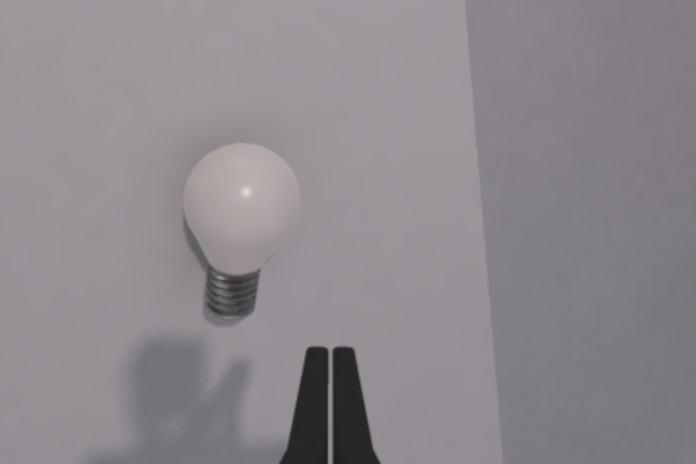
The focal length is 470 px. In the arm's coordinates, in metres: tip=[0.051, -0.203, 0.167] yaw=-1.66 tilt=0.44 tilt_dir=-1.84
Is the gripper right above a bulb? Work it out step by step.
Bulb: at (239, 220)
Where the gripper would land: (222, 195)
Offset right in the image ≈ 0.005 m
Offset up in the image ≈ -0.011 m
Image right, in the arm's axes = (cos(yaw), sin(yaw)) = (cos(-1.66), sin(-1.66)) = (-0.089, -0.996)
Image up, in the arm's axes = (-sin(yaw), cos(yaw)) = (0.996, -0.089)
Move = offset right × image right + offset up × image up = 0.005 × (-0.089, -0.996) + (-0.011) × (0.996, -0.089) = (-0.011, -0.004) m
Target = tip + move = (0.051, -0.203) + (-0.011, -0.004) = (0.040, -0.207) m
Length of the move = √((-0.011)² + (-0.004)²) = 0.012 m
Lined up (within 0.02 m)? 0.012 < 0.02, so yes
